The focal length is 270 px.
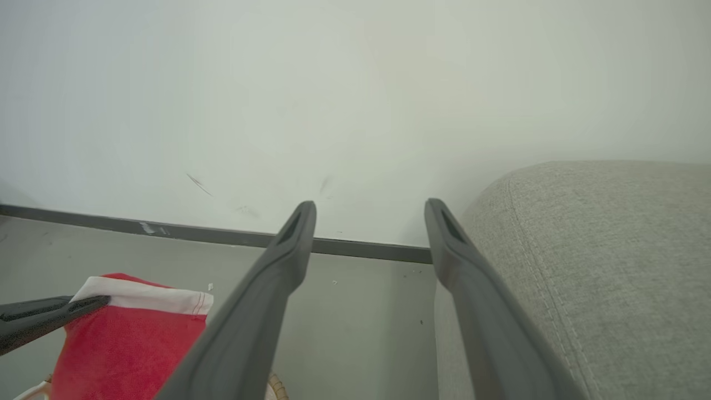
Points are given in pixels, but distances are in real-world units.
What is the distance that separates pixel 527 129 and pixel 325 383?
44.0cm

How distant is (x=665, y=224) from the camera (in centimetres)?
15.0

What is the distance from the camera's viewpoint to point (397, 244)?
52.5 cm

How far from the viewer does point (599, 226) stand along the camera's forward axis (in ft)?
0.53

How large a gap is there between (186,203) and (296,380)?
39.2 cm

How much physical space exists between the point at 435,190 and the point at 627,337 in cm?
31.9

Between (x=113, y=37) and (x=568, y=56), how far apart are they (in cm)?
56.2

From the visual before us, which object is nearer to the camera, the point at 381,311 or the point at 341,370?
the point at 341,370

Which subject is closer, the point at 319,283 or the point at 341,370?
the point at 341,370

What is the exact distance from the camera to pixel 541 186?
20.7 centimetres

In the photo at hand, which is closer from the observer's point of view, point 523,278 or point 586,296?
point 586,296

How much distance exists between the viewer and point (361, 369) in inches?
16.04

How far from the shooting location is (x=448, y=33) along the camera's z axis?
29.2 cm

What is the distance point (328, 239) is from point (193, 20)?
39.6 centimetres

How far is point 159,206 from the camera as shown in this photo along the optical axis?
57.5 centimetres

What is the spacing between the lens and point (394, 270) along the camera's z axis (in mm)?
533

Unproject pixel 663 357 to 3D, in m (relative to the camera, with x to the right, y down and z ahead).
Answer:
(0.126, 0.066, 0.106)

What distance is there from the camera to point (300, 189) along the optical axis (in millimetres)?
477

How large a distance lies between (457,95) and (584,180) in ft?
0.58

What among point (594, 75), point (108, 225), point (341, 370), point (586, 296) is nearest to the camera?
point (586, 296)

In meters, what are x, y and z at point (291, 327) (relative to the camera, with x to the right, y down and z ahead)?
(-0.108, 0.217, 0.460)

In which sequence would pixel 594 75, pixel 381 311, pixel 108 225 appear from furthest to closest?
pixel 108 225, pixel 381 311, pixel 594 75

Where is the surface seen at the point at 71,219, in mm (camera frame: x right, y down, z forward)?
(-715, 55, 666)
